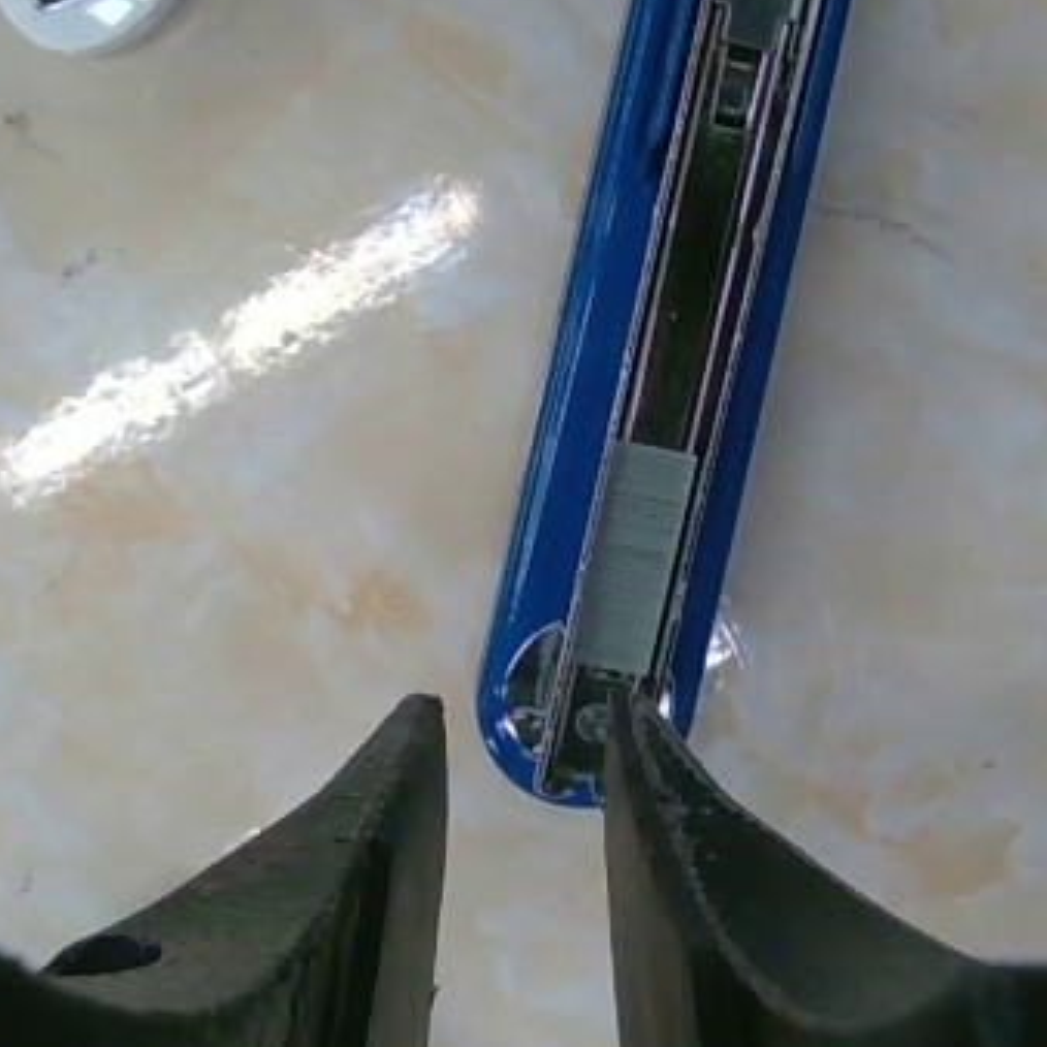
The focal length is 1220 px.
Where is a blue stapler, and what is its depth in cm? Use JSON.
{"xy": [692, 218], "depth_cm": 16.9}
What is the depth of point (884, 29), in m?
0.19
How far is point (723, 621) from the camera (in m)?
0.21
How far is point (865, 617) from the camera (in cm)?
20.8
